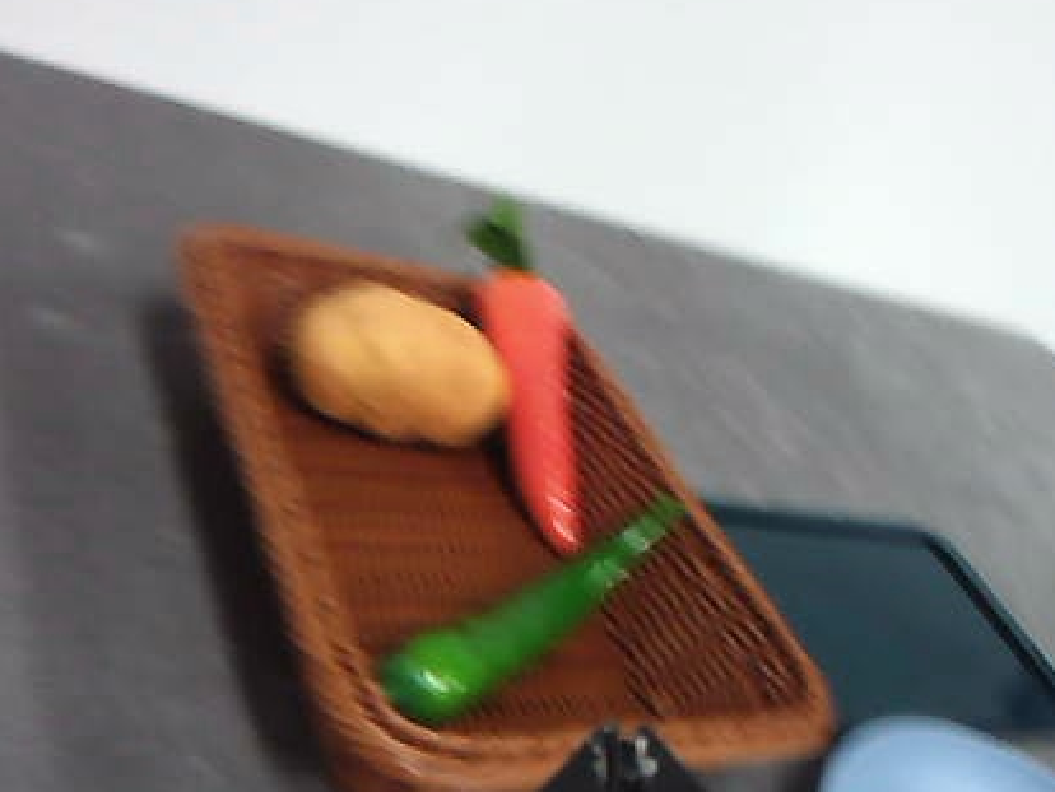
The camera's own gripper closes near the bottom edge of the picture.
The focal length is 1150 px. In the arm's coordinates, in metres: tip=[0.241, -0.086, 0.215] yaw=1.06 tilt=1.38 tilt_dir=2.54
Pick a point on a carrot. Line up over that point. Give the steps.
Carrot: pixel (533, 380)
Where the gripper would land: below the picture
Error right in the picture ≈ 0.017 m
Error up in the picture ≈ 0.373 m
Picture right, in the arm's axes = (cos(yaw), sin(yaw)) = (cos(1.06), sin(1.06)) = (0.489, 0.872)
Picture up, in the arm's axes = (-sin(yaw), cos(yaw)) = (-0.872, 0.489)
Move = error right × picture right + error up × picture up = 0.017 × (0.489, 0.872) + 0.373 × (-0.872, 0.489) = (-0.317, 0.197) m
New position = tip + move = (0.241, -0.086) + (-0.317, 0.197) = (-0.076, 0.111) m
Length of the move = √((-0.317)² + 0.197²) = 0.373 m
Lined up already (within 0.02 m)? 0.373 ≥ 0.02, so no
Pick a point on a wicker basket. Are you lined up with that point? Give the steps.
Wicker basket: pixel (352, 688)
Where the gripper would land: below the picture
Error right in the picture ≈ -0.019 m
Error up in the picture ≈ 0.150 m
Picture right, in the arm's axes = (cos(yaw), sin(yaw)) = (cos(1.06), sin(1.06)) = (0.489, 0.872)
Picture up, in the arm's axes = (-sin(yaw), cos(yaw)) = (-0.872, 0.489)
Move = error right × picture right + error up × picture up = -0.019 × (0.489, 0.872) + 0.150 × (-0.872, 0.489) = (-0.140, 0.057) m
New position = tip + move = (0.241, -0.086) + (-0.140, 0.057) = (0.101, -0.029) m
Length of the move = √((-0.140)² + 0.057²) = 0.151 m
Lined up (within 0.02 m)? 0.151 ≥ 0.02, so no
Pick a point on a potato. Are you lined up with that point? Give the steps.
Potato: pixel (396, 362)
Where the gripper would land: below the picture
Error right in the picture ≈ -0.041 m
Error up in the picture ≈ 0.339 m
Picture right, in the arm's axes = (cos(yaw), sin(yaw)) = (cos(1.06), sin(1.06)) = (0.489, 0.872)
Picture up, in the arm's axes = (-sin(yaw), cos(yaw)) = (-0.872, 0.489)
Move = error right × picture right + error up × picture up = -0.041 × (0.489, 0.872) + 0.339 × (-0.872, 0.489) = (-0.316, 0.130) m
New position = tip + move = (0.241, -0.086) + (-0.316, 0.130) = (-0.075, 0.044) m
Length of the move = √((-0.316)² + 0.130²) = 0.342 m
Lined up (within 0.02 m)? 0.342 ≥ 0.02, so no
